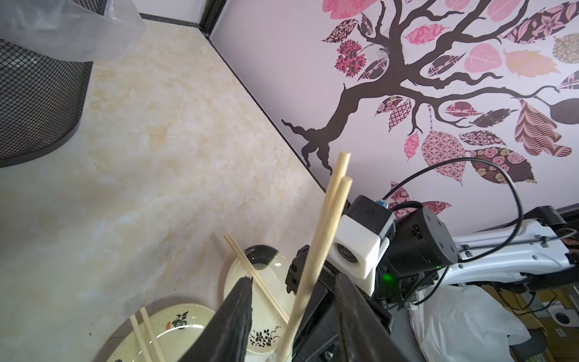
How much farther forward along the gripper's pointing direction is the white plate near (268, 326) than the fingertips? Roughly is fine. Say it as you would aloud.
One hundred thirty-three millimetres.
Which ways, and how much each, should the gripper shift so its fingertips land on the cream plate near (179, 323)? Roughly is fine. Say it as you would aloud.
Left by one hundred forty-five millimetres, then down by one hundred ninety-three millimetres, then forward by ninety millimetres.
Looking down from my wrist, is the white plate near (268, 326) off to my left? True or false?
True.
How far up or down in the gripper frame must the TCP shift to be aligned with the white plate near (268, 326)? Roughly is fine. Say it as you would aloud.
Down by two hundred eighty millimetres.
